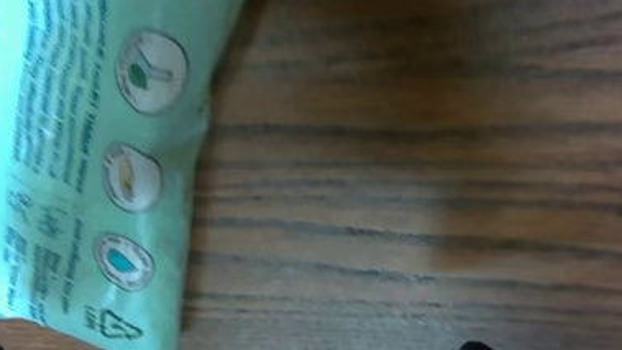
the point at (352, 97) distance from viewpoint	10.5cm
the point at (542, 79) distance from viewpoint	10.1cm
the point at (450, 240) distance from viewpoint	11.4cm
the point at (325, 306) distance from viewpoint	12.3cm
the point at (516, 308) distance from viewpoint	11.8cm
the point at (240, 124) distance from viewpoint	10.9cm
